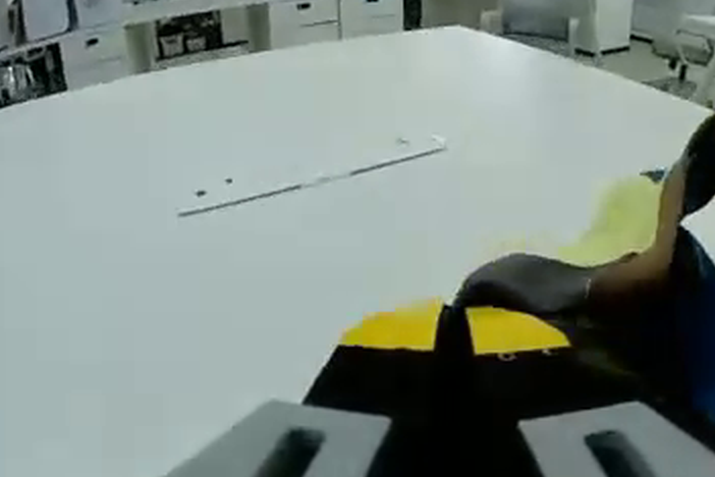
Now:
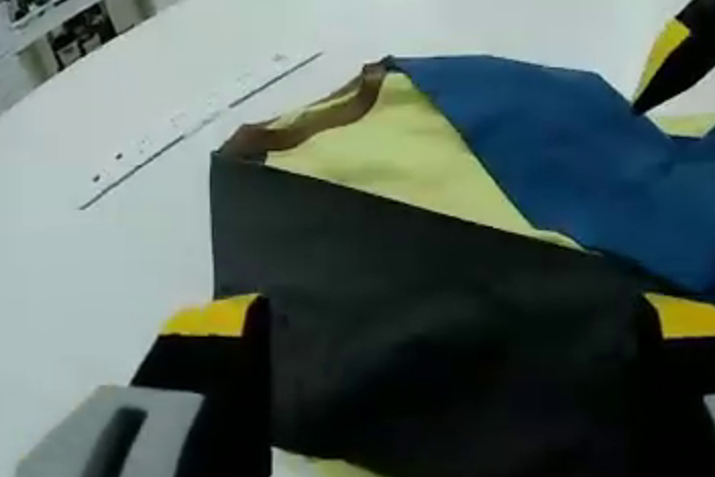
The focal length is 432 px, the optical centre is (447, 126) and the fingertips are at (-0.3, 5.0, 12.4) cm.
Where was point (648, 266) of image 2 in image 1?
[703, 415]
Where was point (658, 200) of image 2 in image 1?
out of view
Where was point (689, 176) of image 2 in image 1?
out of view
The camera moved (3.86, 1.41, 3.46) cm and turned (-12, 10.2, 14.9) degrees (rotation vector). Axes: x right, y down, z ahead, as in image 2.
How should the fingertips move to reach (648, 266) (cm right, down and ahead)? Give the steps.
In image 1: (703, 415)
Lens distortion: too large to triangulate
Depth ≈ 16.0 cm
Right of the camera ≈ 8.4 cm
Down from the camera ≈ 5.8 cm
Offset = (right, down, depth) - fingertips = (8.4, 5.8, 16.0) - (-0.3, 5.0, 12.4) = (8.7, 0.8, 3.6) cm
If I closed now, would that point be between the fingertips? no
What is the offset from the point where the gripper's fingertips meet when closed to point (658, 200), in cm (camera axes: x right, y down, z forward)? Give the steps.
In image 1: out of view, so can't triangulate
Depth ≈ 19.1 cm
Right of the camera ≈ 10.3 cm
Down from the camera ≈ 3.6 cm
Offset = (right, down, depth) - fingertips = (10.3, 3.6, 19.1) - (-0.3, 5.0, 12.4) = (10.6, -1.4, 6.7) cm
If I closed now, would that point be between the fingertips? no
